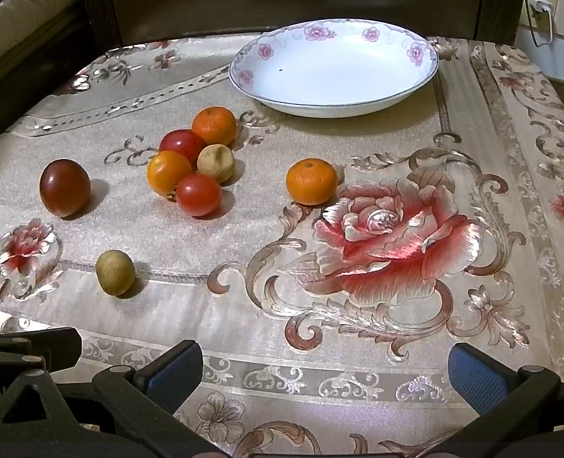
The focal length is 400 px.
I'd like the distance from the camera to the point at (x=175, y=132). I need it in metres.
Approx. 0.286 m.
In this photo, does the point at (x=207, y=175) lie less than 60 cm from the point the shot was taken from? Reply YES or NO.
YES.
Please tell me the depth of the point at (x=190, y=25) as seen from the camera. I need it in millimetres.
Approx. 445 mm.
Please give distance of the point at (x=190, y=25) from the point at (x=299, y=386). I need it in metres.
Approx. 0.444 m.
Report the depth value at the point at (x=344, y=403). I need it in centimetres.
Approx. 16.7 cm.
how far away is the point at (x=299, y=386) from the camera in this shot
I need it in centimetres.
Approx. 17.6 cm.
